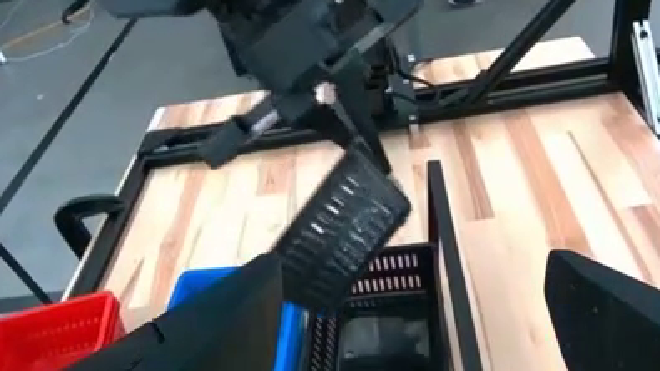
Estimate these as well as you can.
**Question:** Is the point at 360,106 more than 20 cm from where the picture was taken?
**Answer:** Yes.

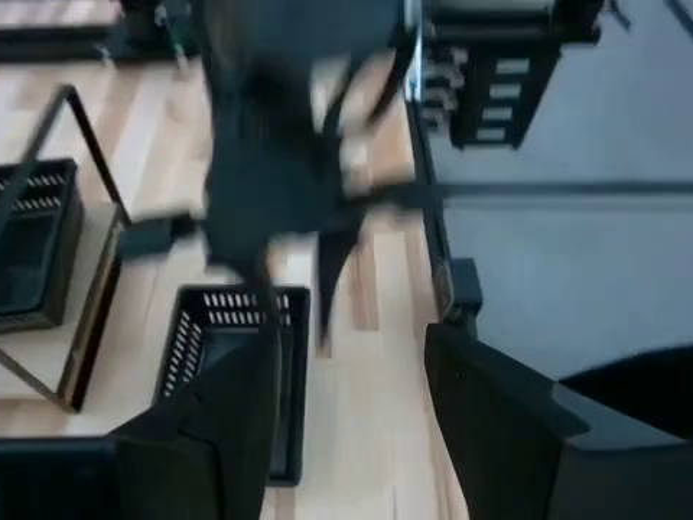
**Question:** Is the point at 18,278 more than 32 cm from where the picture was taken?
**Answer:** Yes.

